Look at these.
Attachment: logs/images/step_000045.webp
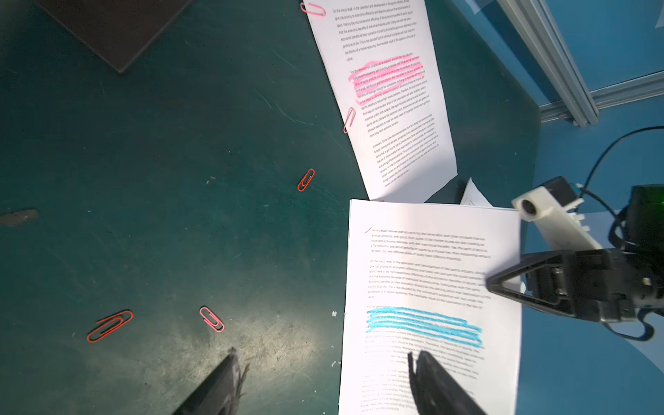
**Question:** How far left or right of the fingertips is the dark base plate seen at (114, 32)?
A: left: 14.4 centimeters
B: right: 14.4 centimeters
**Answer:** A

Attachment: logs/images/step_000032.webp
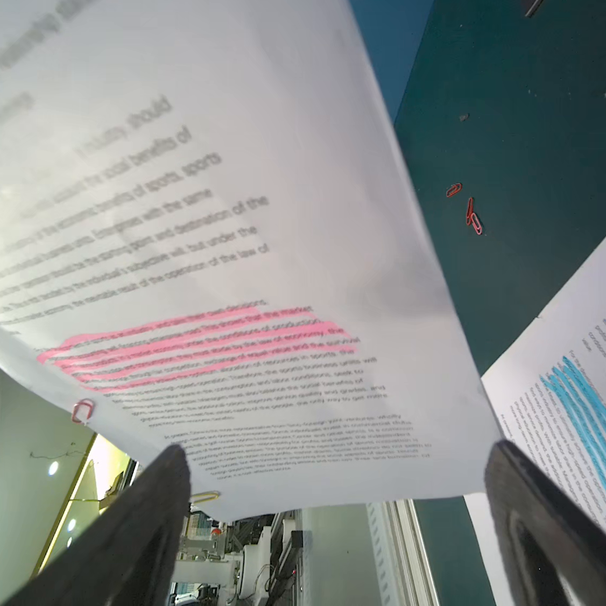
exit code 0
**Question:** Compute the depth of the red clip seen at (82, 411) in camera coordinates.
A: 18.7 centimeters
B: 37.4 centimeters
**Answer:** A

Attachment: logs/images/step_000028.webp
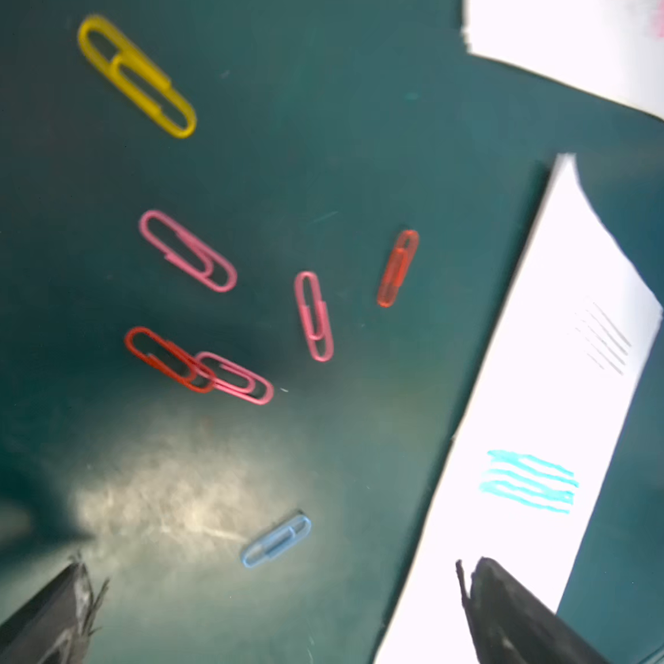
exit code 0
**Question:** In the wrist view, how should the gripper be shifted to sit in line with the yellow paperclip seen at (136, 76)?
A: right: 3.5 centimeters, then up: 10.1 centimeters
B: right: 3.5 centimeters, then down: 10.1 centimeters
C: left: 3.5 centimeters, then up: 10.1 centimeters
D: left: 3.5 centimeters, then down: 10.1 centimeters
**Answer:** C

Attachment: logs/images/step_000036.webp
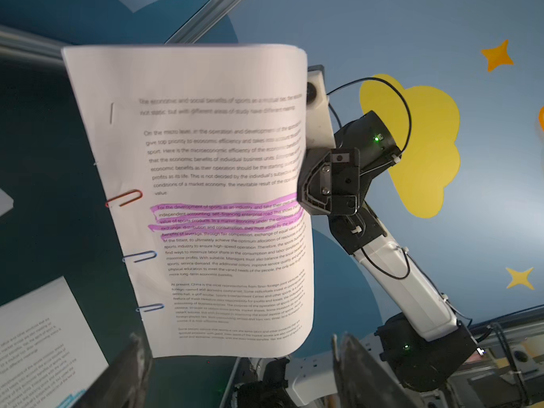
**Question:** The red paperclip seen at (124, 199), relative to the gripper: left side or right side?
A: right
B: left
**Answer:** B

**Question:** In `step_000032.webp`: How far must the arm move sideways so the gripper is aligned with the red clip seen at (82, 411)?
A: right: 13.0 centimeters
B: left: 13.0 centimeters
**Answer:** B

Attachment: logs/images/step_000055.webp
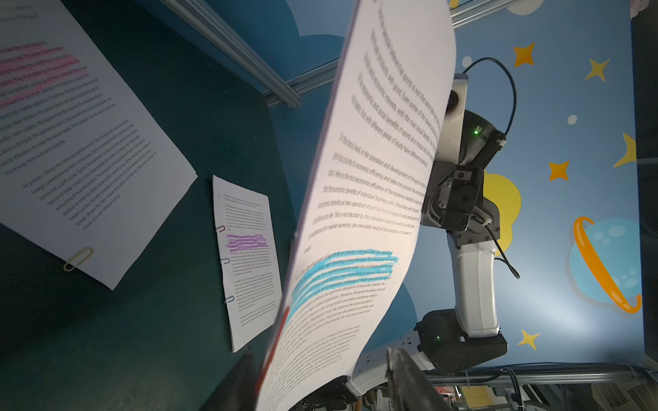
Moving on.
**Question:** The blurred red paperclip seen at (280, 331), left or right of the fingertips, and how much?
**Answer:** Left: 1.5 centimeters.

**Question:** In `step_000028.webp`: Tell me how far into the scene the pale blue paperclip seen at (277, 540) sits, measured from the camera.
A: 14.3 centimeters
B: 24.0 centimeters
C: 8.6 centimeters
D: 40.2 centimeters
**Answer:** A

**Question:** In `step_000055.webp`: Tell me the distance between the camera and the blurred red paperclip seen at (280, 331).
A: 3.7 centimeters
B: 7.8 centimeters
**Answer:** B

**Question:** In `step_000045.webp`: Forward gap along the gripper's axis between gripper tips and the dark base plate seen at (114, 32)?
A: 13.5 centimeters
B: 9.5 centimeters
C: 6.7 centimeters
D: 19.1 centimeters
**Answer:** A

